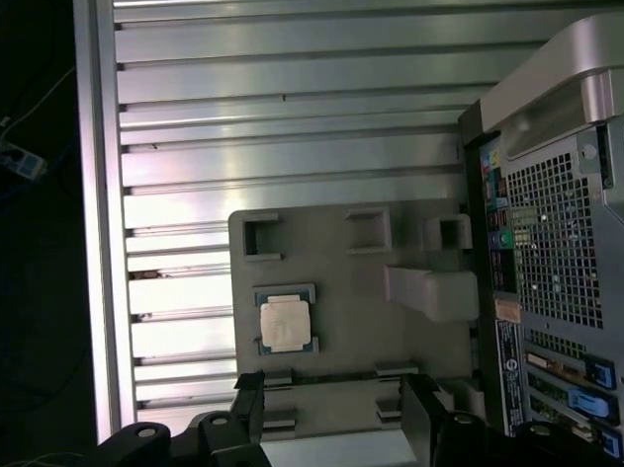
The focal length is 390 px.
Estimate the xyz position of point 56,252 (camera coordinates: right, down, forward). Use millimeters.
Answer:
(-739, 54, 1118)

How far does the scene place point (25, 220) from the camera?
111.6 cm

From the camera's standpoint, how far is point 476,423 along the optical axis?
0.345ft

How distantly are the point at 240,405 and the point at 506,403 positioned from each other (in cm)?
32.1

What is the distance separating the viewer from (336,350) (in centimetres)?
35.7

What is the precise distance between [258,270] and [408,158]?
177 mm

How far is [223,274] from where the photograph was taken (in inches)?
14.21

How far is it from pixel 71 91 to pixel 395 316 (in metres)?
1.23

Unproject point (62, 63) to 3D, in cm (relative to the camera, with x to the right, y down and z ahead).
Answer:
(-74.8, -51.1, 116.2)

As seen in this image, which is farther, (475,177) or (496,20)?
(496,20)

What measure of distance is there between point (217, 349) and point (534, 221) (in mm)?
286

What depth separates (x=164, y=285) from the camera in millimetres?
359

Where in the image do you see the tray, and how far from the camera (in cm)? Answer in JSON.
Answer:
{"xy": [340, 290], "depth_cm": 35.9}

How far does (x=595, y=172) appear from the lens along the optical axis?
22.6cm

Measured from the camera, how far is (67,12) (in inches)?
46.22

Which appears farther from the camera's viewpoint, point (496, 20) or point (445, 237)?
point (496, 20)

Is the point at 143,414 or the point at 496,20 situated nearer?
the point at 143,414

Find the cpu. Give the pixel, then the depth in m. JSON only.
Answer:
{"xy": [286, 323], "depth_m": 0.342}

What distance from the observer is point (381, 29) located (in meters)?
0.38
